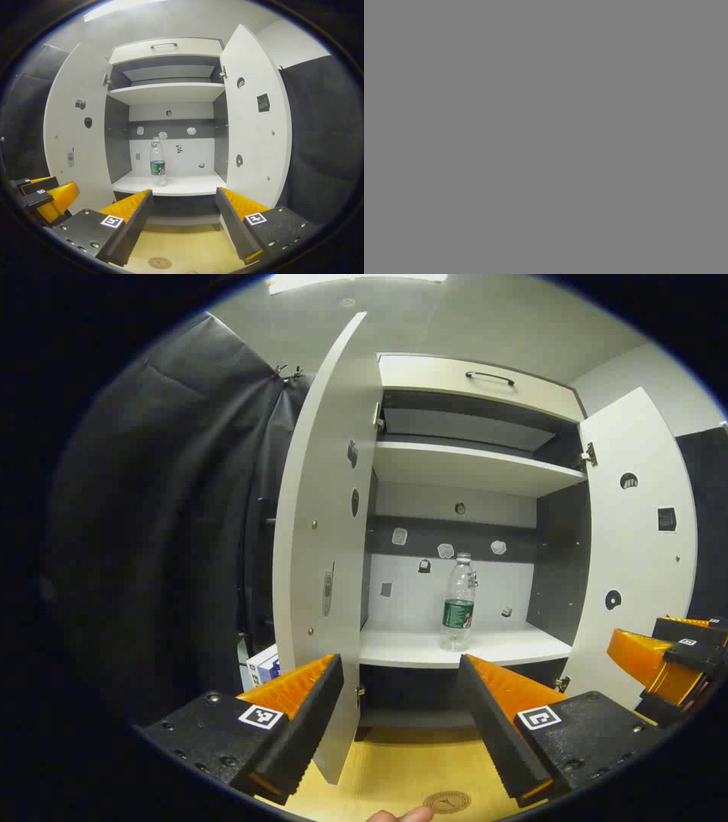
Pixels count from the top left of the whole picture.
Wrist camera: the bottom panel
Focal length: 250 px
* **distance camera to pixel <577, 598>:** 35.7 cm
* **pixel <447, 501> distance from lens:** 63.5 cm
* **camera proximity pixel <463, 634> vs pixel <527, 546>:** Pixel <463, 634>
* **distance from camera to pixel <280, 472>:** 72.6 cm
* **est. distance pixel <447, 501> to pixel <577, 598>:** 44.8 cm
